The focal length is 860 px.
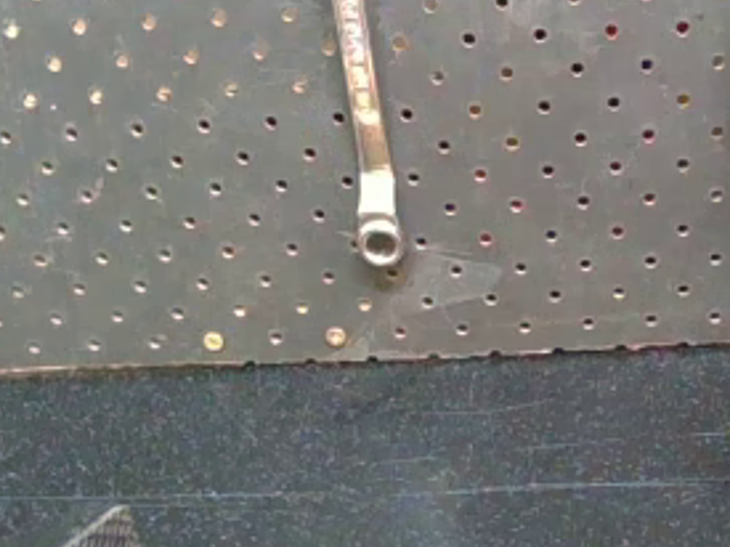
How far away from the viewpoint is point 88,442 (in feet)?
1.185

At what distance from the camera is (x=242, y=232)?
1.178 feet

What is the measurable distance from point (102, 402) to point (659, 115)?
252 mm

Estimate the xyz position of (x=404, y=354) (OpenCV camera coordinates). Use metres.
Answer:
(0.018, 0.034, 0.368)

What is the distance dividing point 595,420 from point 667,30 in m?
0.147

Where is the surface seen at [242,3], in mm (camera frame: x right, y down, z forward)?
(-42, -98, 322)

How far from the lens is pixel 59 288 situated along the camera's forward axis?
0.385 metres

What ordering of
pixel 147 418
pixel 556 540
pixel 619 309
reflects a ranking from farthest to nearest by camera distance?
pixel 147 418 → pixel 619 309 → pixel 556 540

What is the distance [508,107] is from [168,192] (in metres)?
0.138

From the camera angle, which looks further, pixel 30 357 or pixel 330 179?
pixel 30 357

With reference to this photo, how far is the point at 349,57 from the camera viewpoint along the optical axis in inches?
12.43

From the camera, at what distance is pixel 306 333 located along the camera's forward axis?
37.2 centimetres

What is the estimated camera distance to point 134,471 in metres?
0.343

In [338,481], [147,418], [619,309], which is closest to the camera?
[338,481]

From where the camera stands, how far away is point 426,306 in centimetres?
35.7

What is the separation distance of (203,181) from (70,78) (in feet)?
0.198

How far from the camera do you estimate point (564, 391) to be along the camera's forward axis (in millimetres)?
334

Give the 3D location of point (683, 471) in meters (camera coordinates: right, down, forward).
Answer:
(0.111, 0.069, 0.288)

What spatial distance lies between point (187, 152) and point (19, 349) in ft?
0.396

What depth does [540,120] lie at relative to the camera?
1.036 feet

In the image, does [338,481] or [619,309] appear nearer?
[338,481]

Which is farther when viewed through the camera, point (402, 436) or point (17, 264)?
point (17, 264)

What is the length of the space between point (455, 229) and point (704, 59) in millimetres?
116
